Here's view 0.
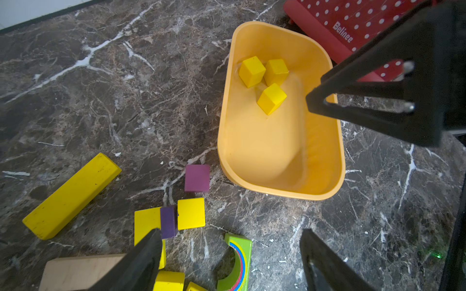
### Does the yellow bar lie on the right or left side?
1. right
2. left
2

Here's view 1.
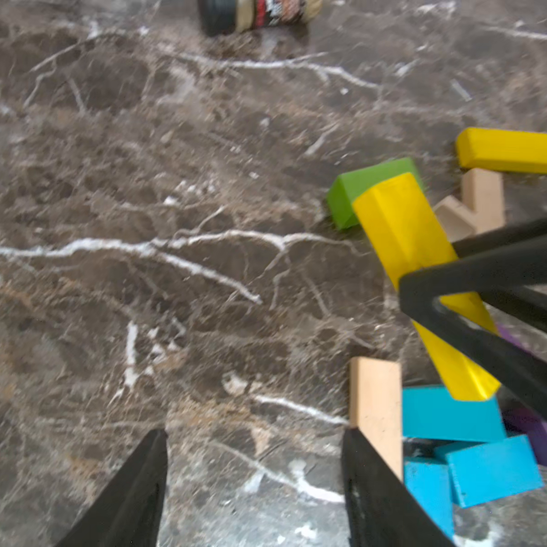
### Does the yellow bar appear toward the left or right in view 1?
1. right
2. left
1

